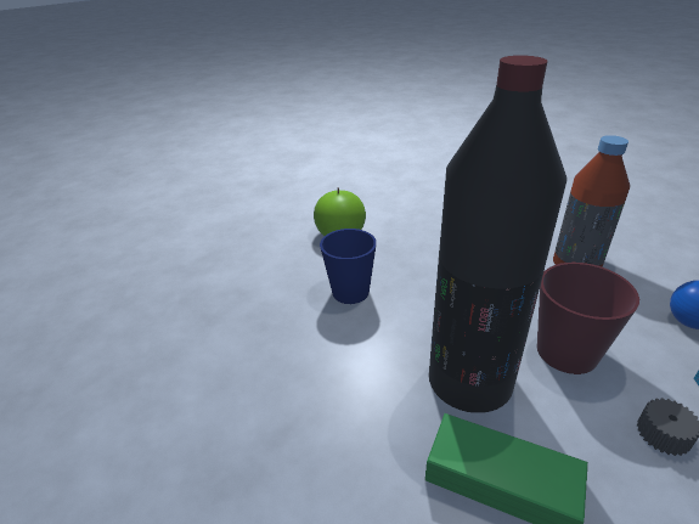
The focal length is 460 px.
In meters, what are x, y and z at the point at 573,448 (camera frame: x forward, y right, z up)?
(0.406, 0.202, -0.169)

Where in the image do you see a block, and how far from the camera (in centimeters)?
(509, 474), 35.7 centimeters

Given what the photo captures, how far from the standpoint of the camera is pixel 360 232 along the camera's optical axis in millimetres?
585

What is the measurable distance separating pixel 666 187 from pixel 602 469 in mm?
631

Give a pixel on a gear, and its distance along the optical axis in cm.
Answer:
[669, 427], 39.2 cm

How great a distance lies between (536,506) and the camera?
1.115 feet

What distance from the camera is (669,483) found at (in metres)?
0.376

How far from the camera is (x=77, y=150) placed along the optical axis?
1079mm

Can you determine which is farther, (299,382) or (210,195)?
(210,195)

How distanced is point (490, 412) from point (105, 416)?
1.254 feet

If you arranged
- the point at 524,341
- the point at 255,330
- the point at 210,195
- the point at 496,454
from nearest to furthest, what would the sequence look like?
the point at 496,454 < the point at 524,341 < the point at 255,330 < the point at 210,195

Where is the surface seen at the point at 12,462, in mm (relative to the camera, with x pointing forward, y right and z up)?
(424, -308, -184)

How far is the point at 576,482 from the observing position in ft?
1.145

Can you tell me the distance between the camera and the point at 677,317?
515mm

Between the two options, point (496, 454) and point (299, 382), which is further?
point (299, 382)

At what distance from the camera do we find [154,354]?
529 millimetres

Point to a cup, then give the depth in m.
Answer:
(575, 332), 0.434 m

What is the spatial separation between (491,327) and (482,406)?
104mm

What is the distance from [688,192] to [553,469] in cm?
67.6

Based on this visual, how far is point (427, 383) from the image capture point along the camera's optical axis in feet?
1.558
